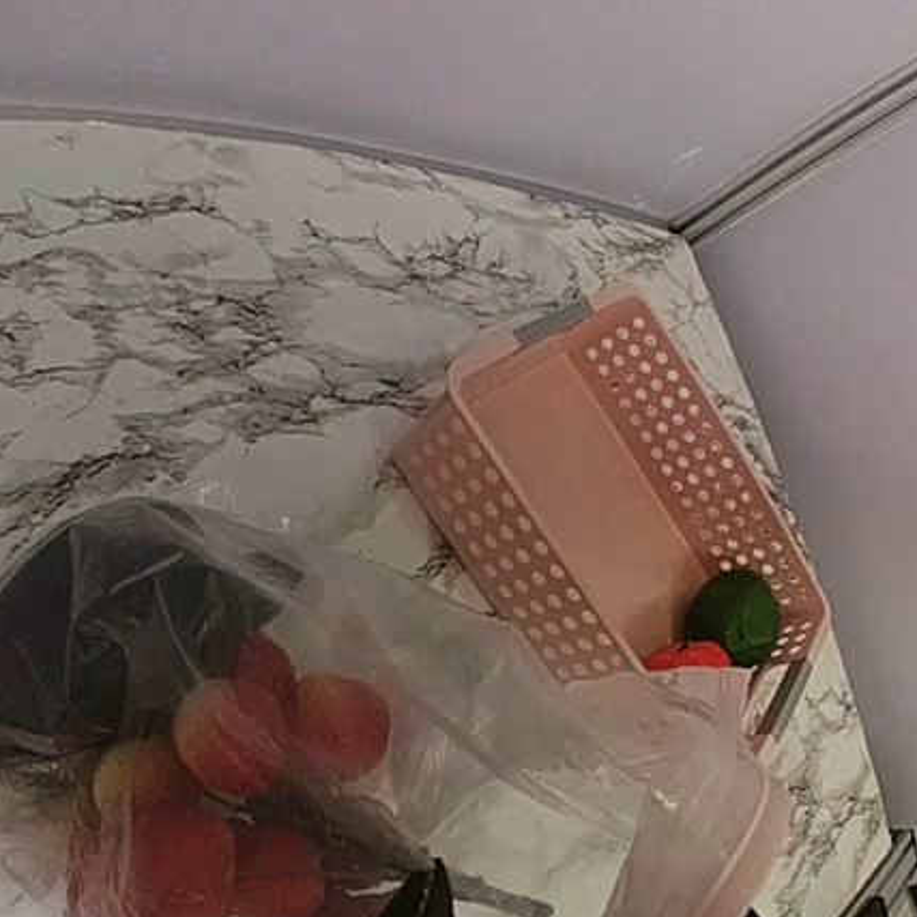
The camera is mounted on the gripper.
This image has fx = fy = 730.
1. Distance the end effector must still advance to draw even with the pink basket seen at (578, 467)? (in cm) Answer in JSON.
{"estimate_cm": 41.8}
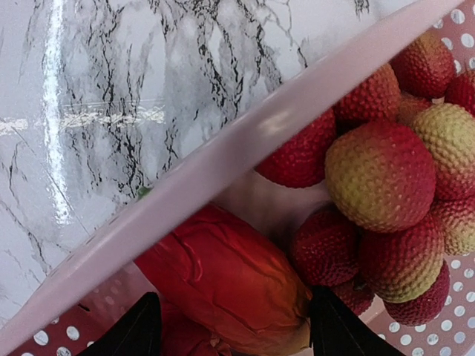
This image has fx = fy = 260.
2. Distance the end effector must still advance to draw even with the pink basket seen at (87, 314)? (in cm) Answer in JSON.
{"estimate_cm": 1.0}
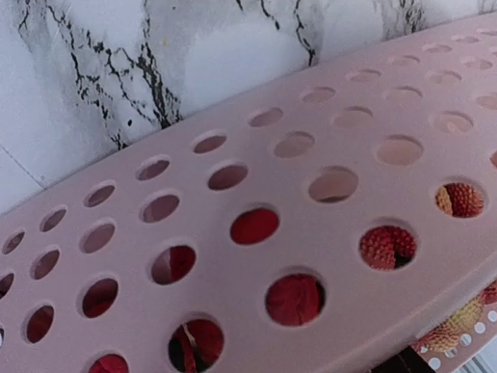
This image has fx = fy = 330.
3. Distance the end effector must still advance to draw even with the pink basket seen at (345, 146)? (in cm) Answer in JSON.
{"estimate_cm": 0.6}
